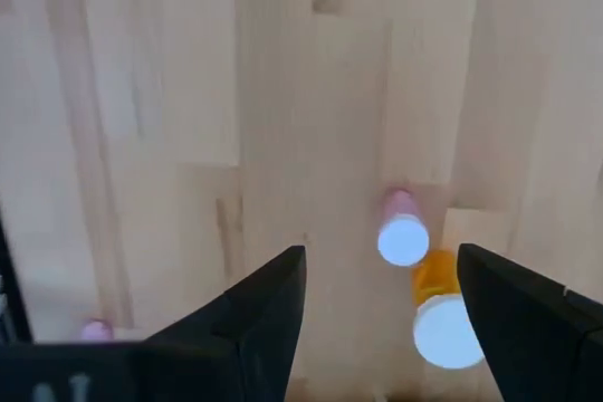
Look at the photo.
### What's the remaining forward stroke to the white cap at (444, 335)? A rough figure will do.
Approx. 6 cm

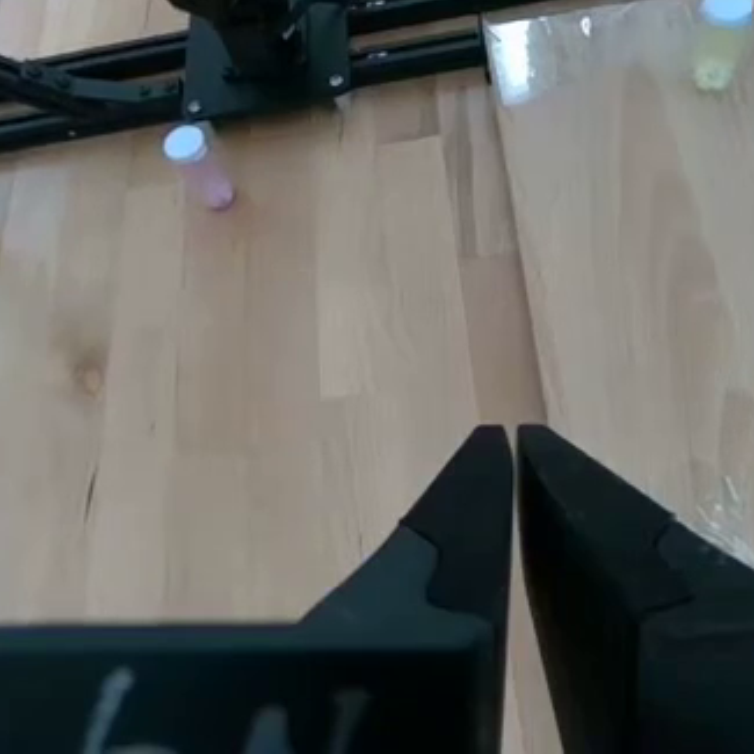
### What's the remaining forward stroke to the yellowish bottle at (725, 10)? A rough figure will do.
Approx. 35 cm

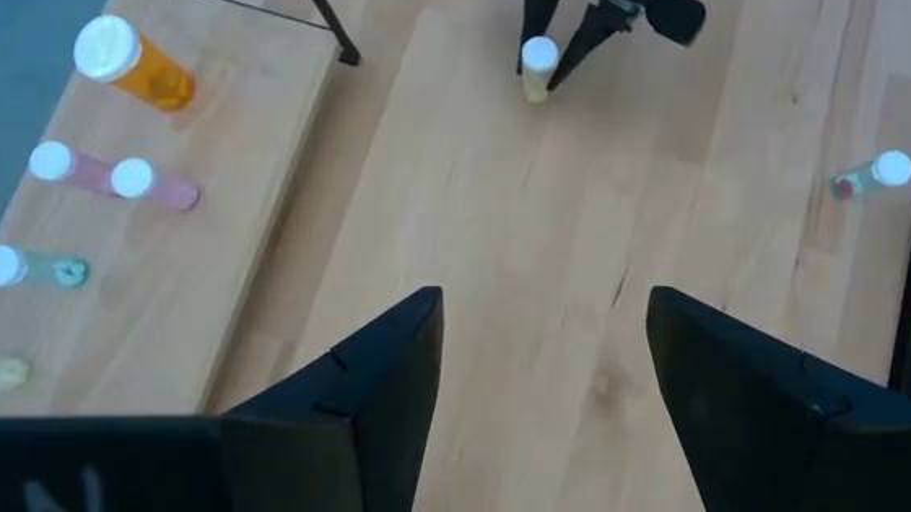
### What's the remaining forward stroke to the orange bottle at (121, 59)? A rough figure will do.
Approx. 27 cm

